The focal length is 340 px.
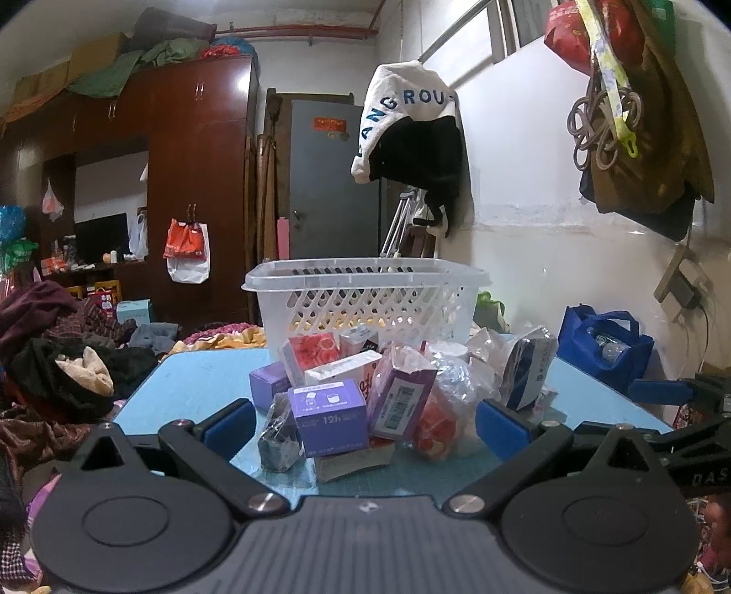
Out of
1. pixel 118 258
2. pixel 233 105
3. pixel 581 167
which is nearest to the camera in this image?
pixel 581 167

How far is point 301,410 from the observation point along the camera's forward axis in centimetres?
21.8

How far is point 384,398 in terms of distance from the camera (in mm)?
232

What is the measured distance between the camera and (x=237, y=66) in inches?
73.90

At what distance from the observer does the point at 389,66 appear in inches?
47.22

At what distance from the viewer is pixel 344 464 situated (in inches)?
9.22

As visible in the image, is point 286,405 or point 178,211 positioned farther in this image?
point 178,211

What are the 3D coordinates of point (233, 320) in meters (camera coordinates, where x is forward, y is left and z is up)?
(2.421, 0.981, 0.028)

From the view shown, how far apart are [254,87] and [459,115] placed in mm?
1878

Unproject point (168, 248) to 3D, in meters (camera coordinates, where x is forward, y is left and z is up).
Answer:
(2.115, 1.412, 0.542)

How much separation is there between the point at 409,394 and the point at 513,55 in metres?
1.305

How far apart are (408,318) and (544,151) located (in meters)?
0.885

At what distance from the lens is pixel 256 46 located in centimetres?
226.3

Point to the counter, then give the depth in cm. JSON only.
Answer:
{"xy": [192, 379], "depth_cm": 39.5}

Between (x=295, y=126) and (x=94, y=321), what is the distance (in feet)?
6.997

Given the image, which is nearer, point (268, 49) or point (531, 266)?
point (531, 266)

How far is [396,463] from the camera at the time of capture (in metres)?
0.256

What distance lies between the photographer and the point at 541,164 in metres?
0.889
